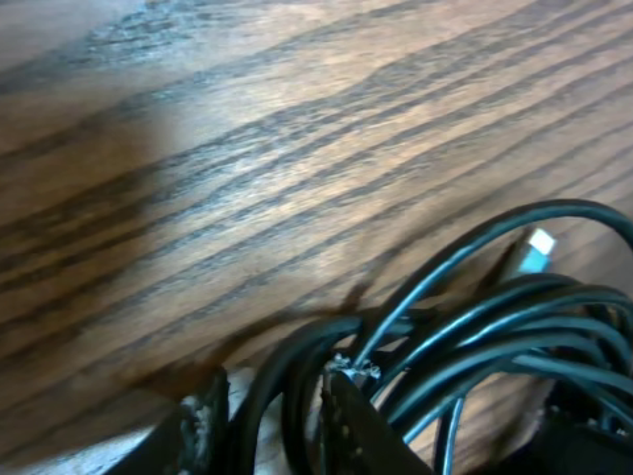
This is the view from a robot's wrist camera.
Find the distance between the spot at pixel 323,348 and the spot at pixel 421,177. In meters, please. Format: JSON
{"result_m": 0.049}

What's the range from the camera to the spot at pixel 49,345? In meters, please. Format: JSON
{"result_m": 0.075}

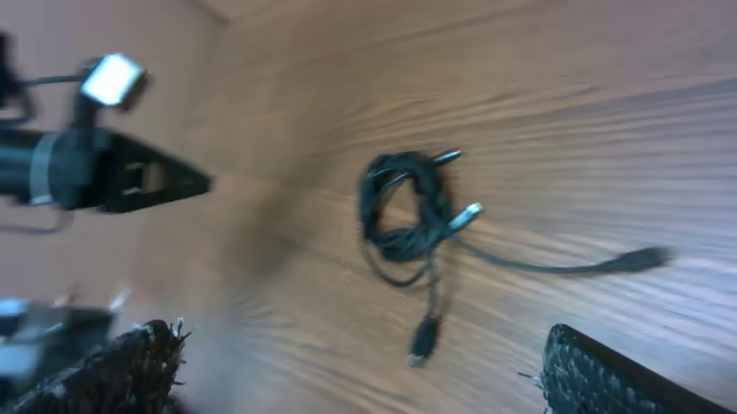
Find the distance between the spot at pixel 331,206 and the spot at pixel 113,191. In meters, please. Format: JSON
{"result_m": 0.229}

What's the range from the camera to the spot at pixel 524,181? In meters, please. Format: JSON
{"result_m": 0.303}

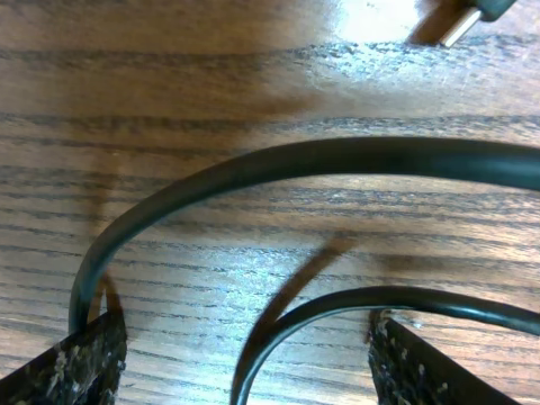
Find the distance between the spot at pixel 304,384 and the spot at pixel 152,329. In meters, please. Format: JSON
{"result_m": 0.047}

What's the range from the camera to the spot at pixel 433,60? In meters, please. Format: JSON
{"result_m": 0.070}

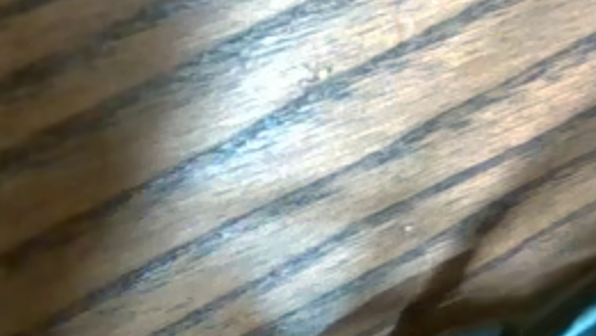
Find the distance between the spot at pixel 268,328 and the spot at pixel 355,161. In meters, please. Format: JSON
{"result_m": 0.023}

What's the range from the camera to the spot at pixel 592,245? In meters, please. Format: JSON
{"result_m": 0.105}

